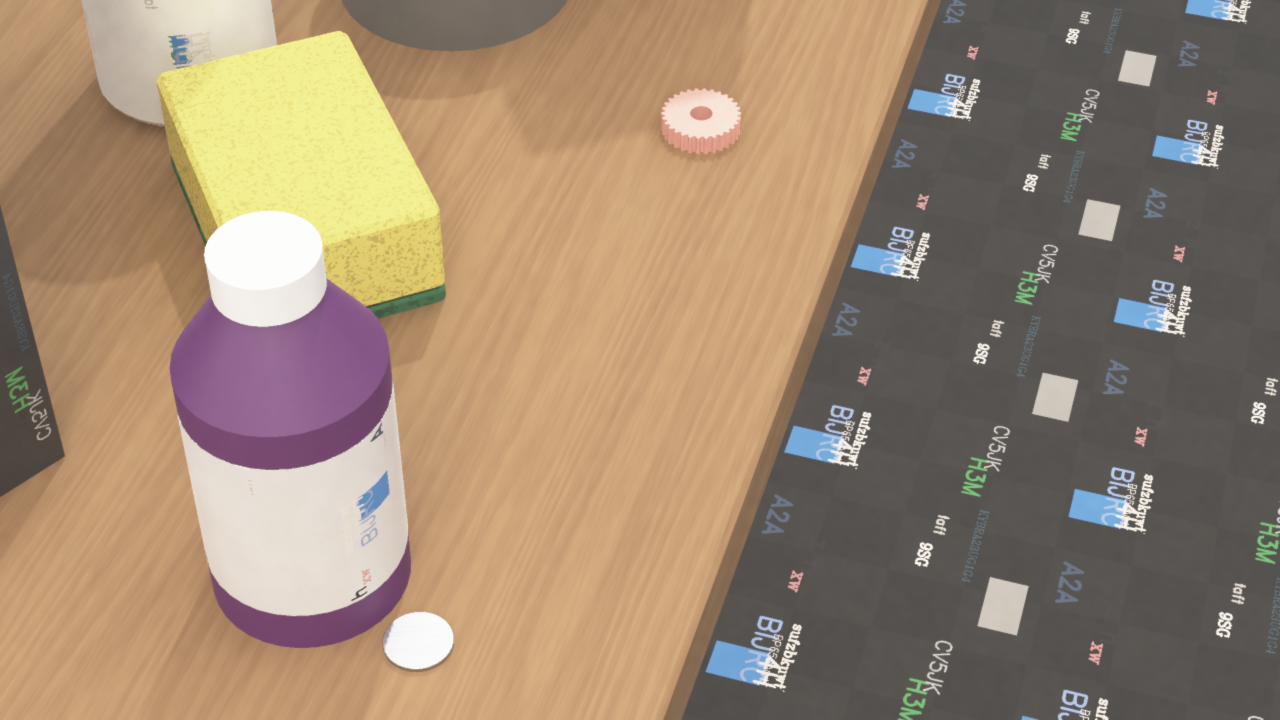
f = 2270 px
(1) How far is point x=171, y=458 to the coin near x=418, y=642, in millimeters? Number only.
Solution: 110
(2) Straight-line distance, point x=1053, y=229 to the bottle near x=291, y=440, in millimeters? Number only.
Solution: 1274
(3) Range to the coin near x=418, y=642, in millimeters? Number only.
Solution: 654
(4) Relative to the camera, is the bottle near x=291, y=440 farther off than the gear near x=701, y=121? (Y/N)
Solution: N.
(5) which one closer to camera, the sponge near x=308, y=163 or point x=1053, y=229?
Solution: sponge near x=308, y=163
